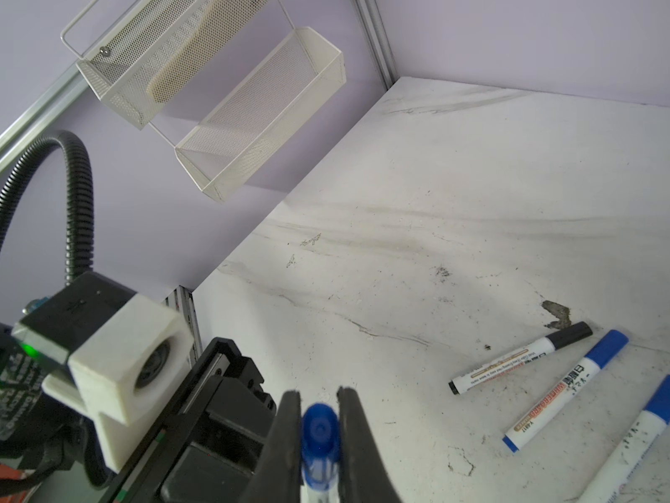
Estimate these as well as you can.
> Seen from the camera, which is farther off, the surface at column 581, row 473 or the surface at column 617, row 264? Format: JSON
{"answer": "surface at column 617, row 264"}
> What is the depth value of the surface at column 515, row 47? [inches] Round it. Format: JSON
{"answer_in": 17}
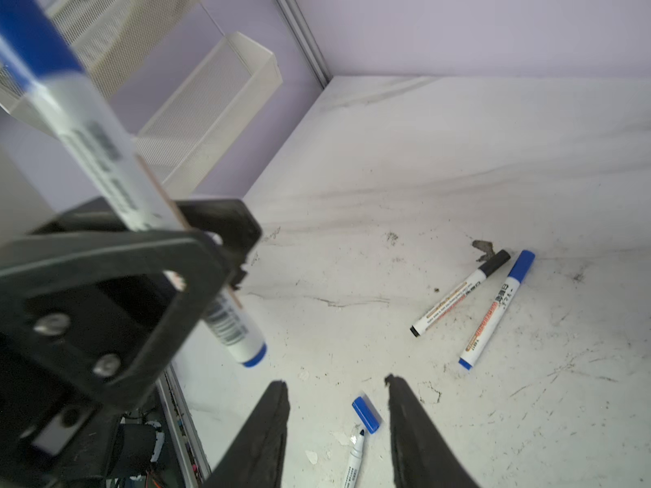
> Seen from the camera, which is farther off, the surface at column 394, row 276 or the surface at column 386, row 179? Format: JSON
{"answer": "surface at column 386, row 179"}
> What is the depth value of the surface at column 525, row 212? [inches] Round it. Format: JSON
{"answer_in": 13}
